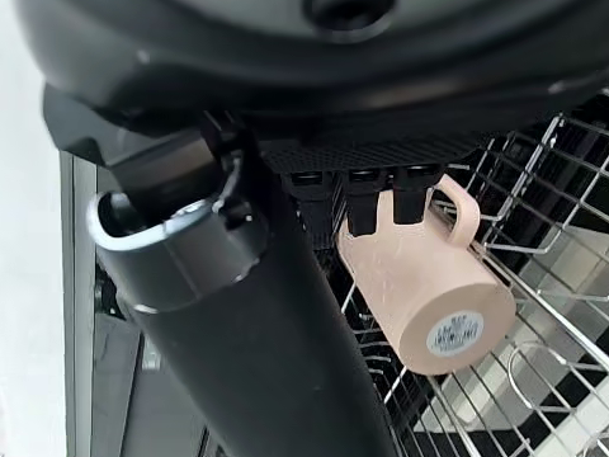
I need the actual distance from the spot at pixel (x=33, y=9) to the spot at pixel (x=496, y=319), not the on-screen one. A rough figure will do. 28cm
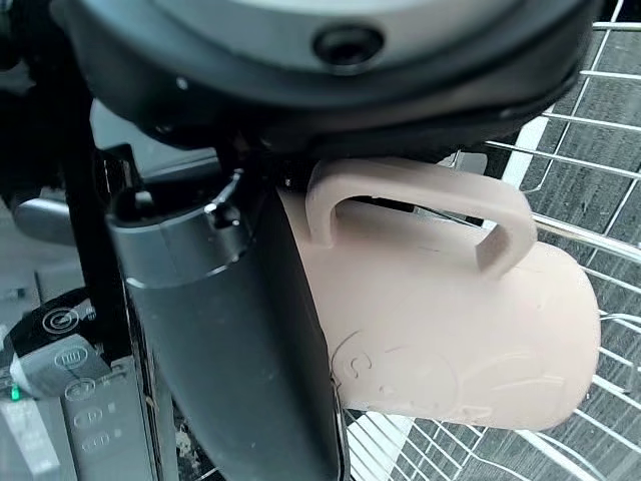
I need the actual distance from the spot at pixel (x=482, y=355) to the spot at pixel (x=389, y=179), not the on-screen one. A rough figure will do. 7cm
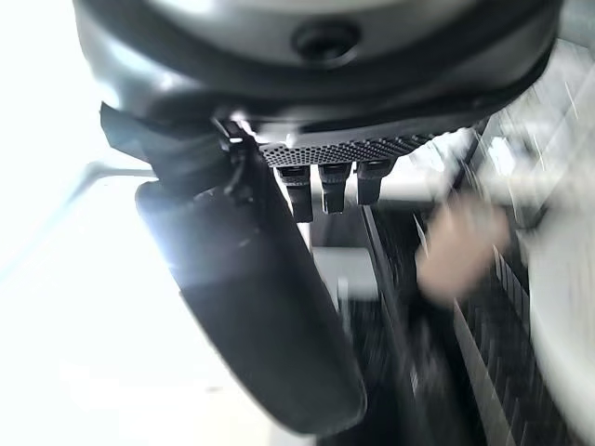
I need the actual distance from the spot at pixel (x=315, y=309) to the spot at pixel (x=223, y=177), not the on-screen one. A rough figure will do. 4cm
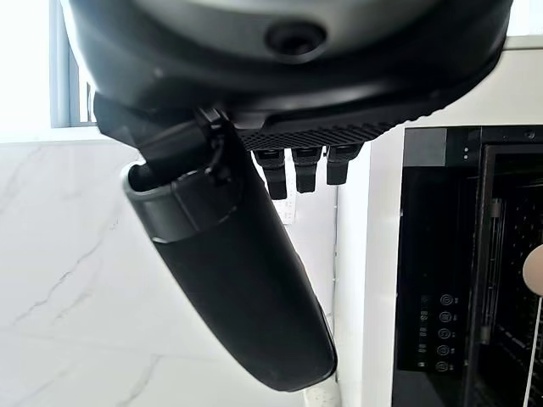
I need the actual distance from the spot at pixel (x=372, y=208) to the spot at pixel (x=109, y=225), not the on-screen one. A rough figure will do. 88cm
